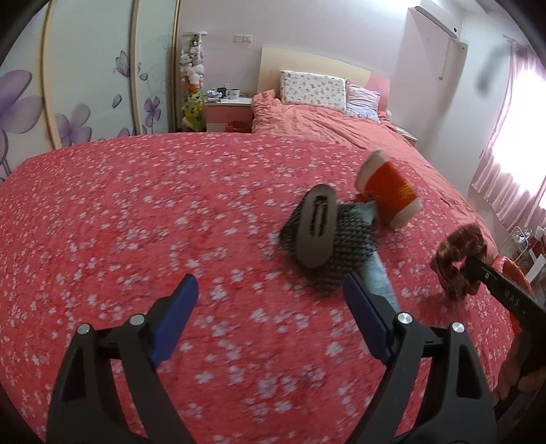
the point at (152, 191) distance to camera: 231 millimeters
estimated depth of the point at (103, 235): 172 millimeters
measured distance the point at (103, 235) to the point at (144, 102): 1559 millimeters
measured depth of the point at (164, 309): 75 millimeters
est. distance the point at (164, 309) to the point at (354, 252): 148 millimeters
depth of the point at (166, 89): 1480 millimeters
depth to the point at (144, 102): 1160 millimeters
